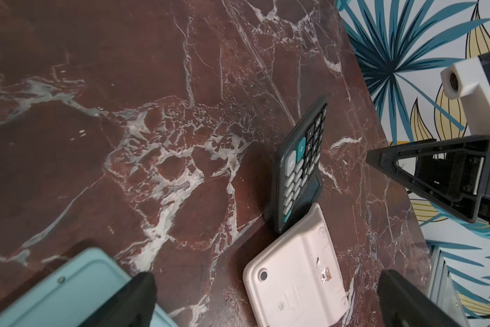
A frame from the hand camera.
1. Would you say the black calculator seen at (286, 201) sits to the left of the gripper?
No.
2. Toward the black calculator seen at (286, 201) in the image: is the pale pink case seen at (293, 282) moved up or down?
Up.
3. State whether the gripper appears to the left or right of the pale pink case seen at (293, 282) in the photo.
Left.
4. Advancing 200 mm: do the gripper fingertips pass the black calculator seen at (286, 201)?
Yes.
